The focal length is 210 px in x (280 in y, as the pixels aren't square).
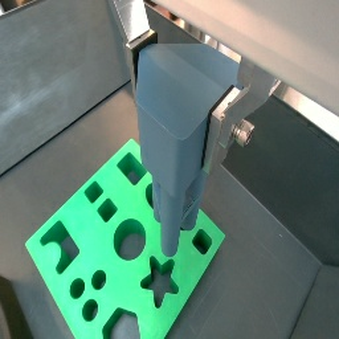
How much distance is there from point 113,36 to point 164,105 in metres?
0.501

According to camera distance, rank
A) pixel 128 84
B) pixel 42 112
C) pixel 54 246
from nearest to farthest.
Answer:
pixel 54 246 → pixel 42 112 → pixel 128 84

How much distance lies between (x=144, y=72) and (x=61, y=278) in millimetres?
279

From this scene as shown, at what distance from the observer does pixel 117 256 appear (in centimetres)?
32.1

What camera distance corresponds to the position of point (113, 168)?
389 millimetres

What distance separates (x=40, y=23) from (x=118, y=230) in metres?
0.380

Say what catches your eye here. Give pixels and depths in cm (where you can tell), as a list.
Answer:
- prongs (175, 218)
- green board (80, 245): 32.7 cm

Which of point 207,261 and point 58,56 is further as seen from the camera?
point 58,56

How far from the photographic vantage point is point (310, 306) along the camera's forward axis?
32.9 centimetres

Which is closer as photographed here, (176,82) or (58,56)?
(176,82)

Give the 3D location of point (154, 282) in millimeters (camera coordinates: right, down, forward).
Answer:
(-19, 143, 347)

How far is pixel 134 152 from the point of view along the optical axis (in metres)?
0.404

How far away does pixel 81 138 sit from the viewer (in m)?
0.485

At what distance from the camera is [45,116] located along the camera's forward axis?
47.1 centimetres

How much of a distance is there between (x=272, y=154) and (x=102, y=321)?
1.089 ft

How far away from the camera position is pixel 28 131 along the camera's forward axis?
0.455 meters

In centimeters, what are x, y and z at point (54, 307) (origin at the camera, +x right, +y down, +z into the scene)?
(-18.0, 16.9, 33.3)

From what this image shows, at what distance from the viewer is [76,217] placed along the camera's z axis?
34.7cm
